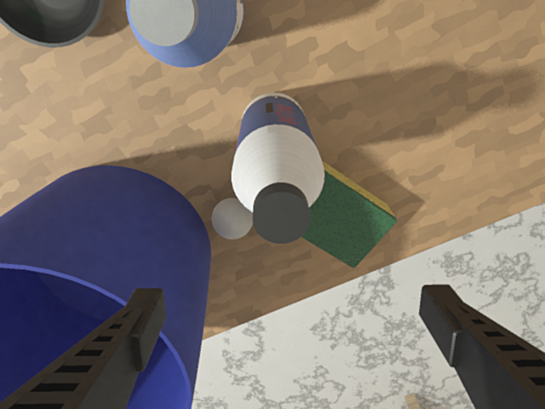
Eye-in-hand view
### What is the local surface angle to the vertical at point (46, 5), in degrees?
89°.

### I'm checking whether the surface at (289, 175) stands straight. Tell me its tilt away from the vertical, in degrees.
24°.

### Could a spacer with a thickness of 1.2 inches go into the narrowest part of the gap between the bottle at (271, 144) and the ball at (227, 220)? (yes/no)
Yes.

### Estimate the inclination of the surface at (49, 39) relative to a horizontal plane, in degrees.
62°.

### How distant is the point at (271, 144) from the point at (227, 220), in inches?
5.9 inches.

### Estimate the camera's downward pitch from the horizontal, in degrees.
65°.

